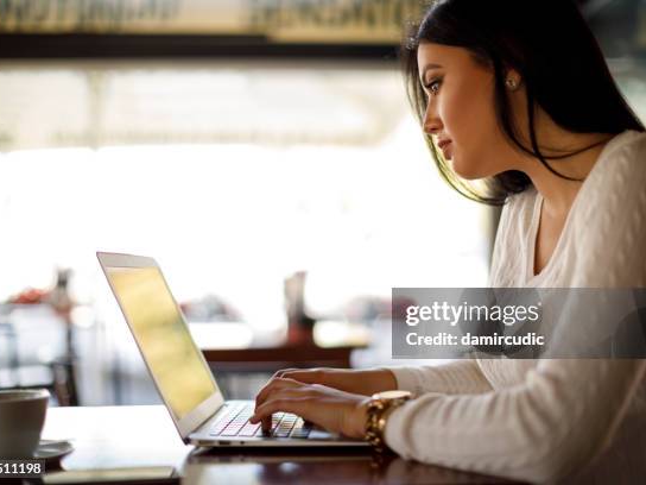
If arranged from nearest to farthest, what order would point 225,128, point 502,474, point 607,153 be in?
1. point 502,474
2. point 607,153
3. point 225,128

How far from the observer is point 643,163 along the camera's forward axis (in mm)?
1060

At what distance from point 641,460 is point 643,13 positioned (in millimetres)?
2605

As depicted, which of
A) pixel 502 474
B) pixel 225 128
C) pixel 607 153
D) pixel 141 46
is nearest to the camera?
pixel 502 474

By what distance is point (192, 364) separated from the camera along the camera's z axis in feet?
4.44

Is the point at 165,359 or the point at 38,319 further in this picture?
the point at 38,319

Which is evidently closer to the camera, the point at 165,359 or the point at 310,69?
the point at 165,359

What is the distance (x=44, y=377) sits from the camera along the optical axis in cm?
421

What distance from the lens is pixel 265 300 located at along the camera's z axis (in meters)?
5.51

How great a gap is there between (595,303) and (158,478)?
58 centimetres

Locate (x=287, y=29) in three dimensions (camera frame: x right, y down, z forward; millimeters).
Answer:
(-174, -1061, 3925)

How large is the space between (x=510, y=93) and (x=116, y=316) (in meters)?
3.75

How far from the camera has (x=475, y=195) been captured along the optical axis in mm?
1596

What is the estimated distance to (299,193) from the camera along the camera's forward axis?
535 cm

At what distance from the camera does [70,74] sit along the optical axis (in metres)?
4.46

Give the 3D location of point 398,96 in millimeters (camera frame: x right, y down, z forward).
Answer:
(466, -898, 4865)

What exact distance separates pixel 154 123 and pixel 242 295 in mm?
1367

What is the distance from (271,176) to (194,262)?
30.6 inches

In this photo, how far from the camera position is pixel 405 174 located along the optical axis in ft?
17.4

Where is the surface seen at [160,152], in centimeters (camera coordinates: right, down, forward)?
(-102, -57, 499)

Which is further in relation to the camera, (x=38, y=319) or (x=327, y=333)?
(x=38, y=319)

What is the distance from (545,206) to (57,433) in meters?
0.90

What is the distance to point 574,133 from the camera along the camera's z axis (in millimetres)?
1238
